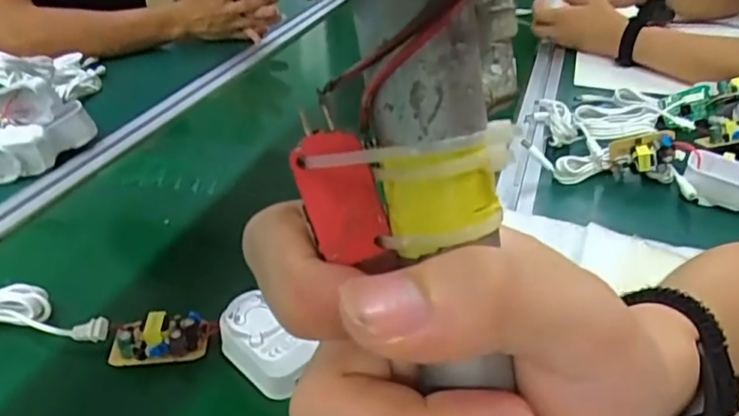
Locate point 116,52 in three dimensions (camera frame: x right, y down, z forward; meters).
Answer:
(-0.409, -0.252, 1.005)

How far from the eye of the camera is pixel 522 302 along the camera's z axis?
0.371ft

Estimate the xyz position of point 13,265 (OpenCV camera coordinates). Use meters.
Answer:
(-0.313, 0.052, 0.547)

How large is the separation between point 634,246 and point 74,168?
541mm

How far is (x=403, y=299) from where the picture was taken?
4.39 inches

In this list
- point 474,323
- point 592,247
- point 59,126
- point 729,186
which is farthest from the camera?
point 59,126

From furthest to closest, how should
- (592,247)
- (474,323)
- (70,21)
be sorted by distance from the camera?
(70,21) → (592,247) → (474,323)

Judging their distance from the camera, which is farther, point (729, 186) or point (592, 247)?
point (729, 186)

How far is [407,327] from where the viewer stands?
0.356ft

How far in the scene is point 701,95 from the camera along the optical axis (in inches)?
25.70

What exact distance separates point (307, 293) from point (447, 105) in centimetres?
4.9

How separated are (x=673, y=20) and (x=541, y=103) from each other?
45.8cm

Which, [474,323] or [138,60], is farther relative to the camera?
[138,60]

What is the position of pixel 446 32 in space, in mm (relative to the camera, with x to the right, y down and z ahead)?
(14, -32, 110)

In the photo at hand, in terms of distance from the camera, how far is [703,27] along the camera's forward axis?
104.0 centimetres

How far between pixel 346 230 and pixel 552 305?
0.05 m

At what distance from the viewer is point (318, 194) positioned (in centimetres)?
12.9

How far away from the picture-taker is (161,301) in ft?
1.89

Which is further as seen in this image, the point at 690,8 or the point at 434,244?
the point at 690,8

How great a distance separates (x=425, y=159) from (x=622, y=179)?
524mm

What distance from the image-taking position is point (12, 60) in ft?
2.55

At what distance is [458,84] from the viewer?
0.381 ft

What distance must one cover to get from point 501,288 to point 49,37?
1.07 meters
